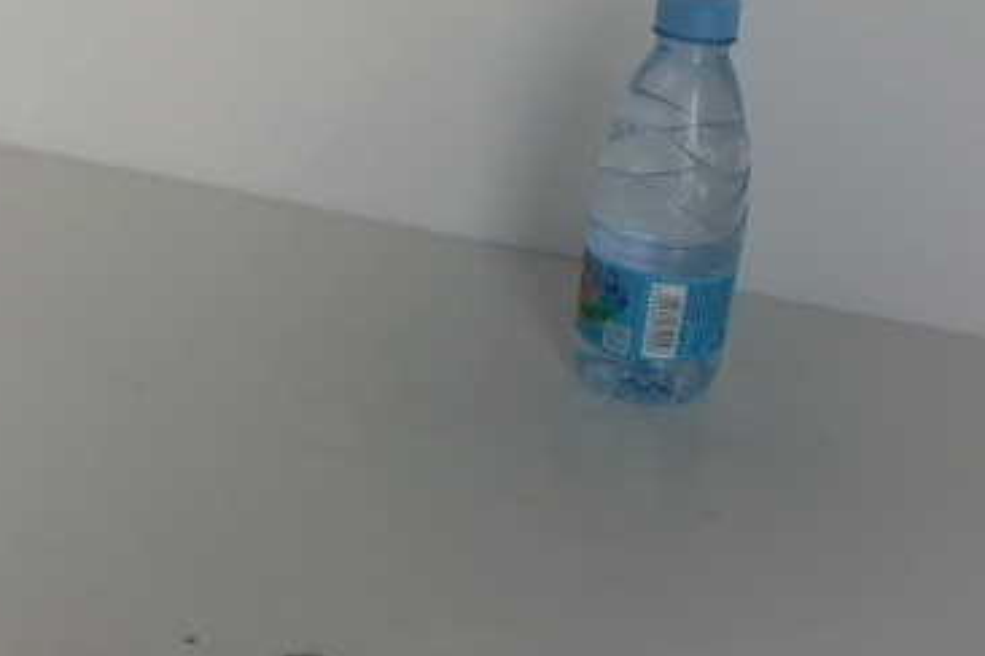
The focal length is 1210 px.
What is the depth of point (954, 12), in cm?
55.9
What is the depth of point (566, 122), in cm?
62.2
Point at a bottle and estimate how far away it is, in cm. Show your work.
Pixel: (666, 229)
Edge pixels: (593, 185), (745, 204)
Apparent span = sqrt((745 - 593)^2 + (204 - 185)^2) = 153 px
Actual span ≈ 6.3 cm
Distance from the camera = focal length * actual span / apparent span = 1210 * 6.3 / 153 = 49.8 cm
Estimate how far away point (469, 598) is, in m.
0.394
